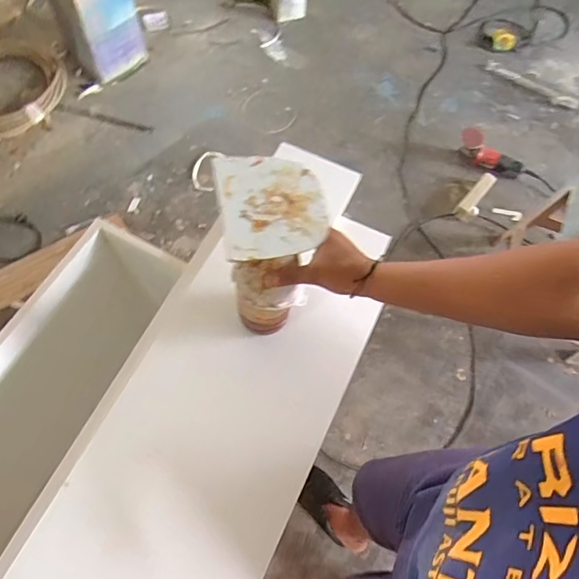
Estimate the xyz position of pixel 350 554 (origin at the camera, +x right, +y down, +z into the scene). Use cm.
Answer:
(15.3, 67.1, 115.1)

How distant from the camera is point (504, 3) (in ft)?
7.081

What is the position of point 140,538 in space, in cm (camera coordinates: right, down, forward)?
(-22.8, 38.1, 68.5)

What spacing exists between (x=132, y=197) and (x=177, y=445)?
3.633ft

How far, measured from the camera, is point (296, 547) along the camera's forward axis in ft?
3.868

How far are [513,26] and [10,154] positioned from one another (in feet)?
7.069

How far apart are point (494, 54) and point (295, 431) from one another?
1943mm

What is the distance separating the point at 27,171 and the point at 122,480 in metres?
1.468

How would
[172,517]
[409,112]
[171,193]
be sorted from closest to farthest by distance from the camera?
[172,517], [171,193], [409,112]

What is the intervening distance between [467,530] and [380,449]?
3.200 feet

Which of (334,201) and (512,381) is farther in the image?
(512,381)

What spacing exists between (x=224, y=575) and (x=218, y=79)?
1712 millimetres

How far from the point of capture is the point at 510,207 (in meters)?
1.686

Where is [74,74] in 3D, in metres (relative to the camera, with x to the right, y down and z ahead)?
(-0.871, -0.871, 1.852)

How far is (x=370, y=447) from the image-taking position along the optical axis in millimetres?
1279

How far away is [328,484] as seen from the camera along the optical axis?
1.196 meters

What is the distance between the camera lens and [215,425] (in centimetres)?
75.9

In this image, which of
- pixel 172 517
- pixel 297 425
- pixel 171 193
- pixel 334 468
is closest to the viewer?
pixel 172 517

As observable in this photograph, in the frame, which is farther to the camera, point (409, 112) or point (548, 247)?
point (409, 112)

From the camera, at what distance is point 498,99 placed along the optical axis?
1.898 metres

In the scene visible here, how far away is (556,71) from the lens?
201.5 centimetres

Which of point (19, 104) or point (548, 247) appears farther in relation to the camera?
point (19, 104)

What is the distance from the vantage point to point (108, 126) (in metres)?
1.748
